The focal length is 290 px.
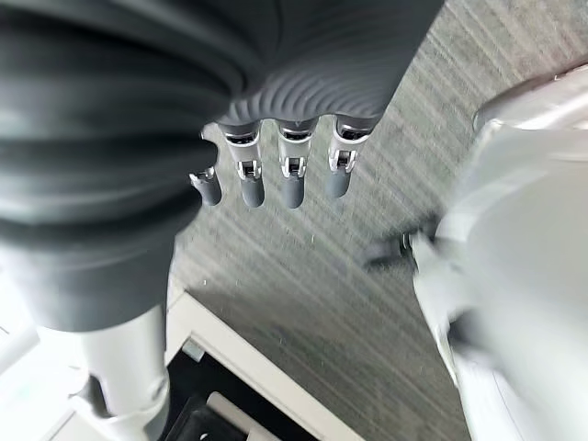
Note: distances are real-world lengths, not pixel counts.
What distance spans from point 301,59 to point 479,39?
1.848 ft

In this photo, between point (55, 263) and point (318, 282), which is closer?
point (55, 263)

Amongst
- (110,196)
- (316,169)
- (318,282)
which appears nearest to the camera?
(110,196)

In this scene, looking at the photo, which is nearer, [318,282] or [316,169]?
[316,169]

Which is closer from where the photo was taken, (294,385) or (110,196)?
(110,196)

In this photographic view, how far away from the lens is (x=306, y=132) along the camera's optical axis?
151mm

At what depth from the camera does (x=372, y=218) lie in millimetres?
663

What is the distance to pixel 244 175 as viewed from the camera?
17.6 cm

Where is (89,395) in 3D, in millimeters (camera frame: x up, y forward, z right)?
(-38, 69, -45)

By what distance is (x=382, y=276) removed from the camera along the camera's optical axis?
0.73m

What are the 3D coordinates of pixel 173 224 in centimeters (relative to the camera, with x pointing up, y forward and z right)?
(0.3, 6.4, -2.4)

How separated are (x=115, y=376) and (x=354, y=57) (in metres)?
0.10

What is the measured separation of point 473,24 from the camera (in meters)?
0.45

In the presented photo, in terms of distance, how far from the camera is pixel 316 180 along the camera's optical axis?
664 millimetres

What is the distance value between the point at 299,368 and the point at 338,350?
0.660ft

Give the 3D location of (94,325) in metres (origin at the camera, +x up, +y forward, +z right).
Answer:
(-0.019, 0.062, -0.039)

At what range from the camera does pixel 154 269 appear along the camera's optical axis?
0.07m

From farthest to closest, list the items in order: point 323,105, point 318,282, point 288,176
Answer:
1. point 318,282
2. point 288,176
3. point 323,105

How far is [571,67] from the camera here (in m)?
0.43

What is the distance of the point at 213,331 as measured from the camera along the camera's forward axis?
0.86 m

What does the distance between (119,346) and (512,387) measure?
0.968 feet

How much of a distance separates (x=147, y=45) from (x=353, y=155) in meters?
0.15
